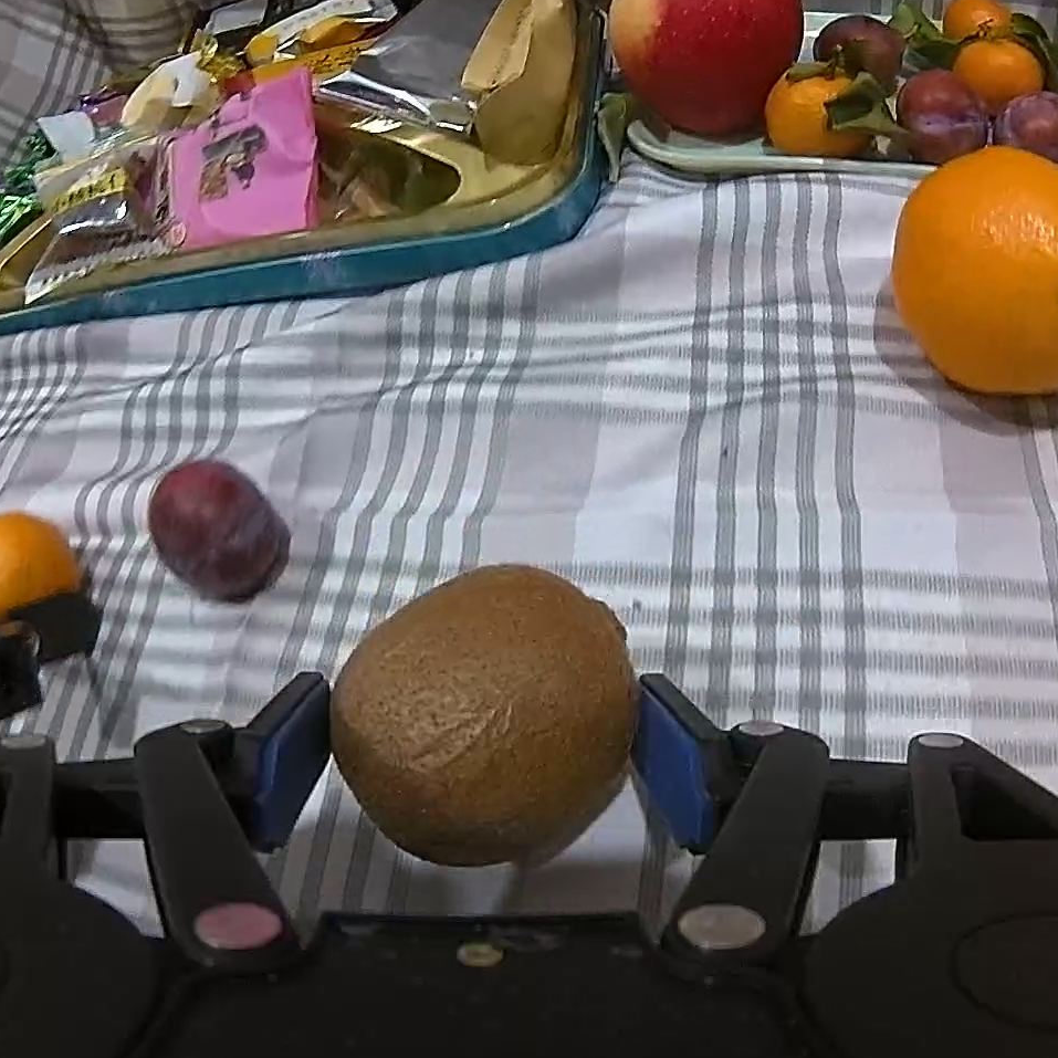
1. Would a 19mm slot accommodate the kiwi near <486, 710> widthwise?
No
2. Please tell me the depth of the bedsheet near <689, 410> as seen from the camera. Use mm.
Approximately 225mm
3. How do the tin tray near <474, 210> and the large orange near <1015, 275> compare, which is closer to the camera?
The large orange
4. If I'm looking through this camera, how far away is the kiwi near <486, 710>, in mm?
Approximately 111mm
